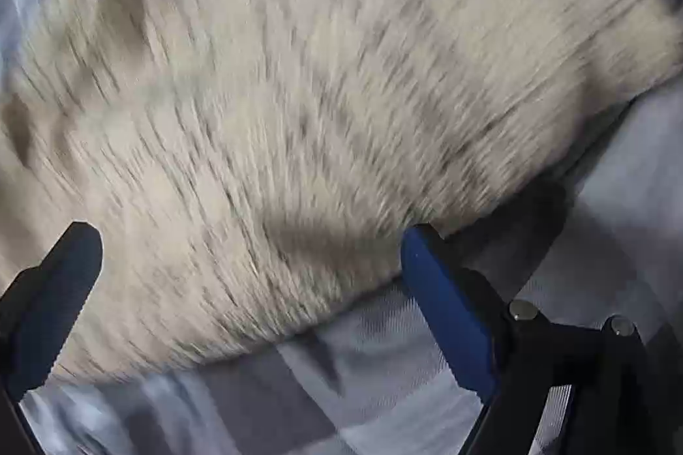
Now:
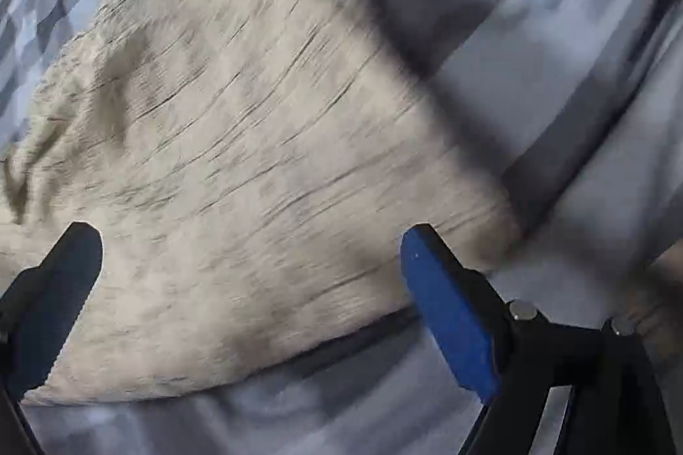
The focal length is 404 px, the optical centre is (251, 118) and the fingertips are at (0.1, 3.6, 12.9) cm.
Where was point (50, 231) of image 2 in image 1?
[63, 170]
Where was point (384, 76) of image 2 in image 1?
out of view
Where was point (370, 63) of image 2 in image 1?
out of view
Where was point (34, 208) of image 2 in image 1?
[43, 150]
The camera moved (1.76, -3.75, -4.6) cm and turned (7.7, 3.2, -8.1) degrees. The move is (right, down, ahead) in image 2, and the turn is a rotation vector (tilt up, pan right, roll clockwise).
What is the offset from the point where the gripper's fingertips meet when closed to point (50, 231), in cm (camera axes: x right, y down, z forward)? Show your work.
In image 1: (63, 170)
Lens distortion: too large to triangulate
Estimated depth: about 25.0 cm
Right of the camera: about -14.1 cm
Down from the camera: about 7.9 cm
Offset = (right, down, depth) - fingertips = (-14.1, 7.9, 25.0) - (0.1, 3.6, 12.9) = (-14.2, 4.3, 12.1) cm
Between the fingers? no
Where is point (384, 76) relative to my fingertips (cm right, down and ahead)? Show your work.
In image 1: out of view, so can't triangulate
Estimated depth: about 15.4 cm
Right of the camera: about 5.3 cm
Down from the camera: about -1.7 cm
Offset = (right, down, depth) - fingertips = (5.3, -1.7, 15.4) - (0.1, 3.6, 12.9) = (5.2, -5.3, 2.5) cm
Between the fingers? no
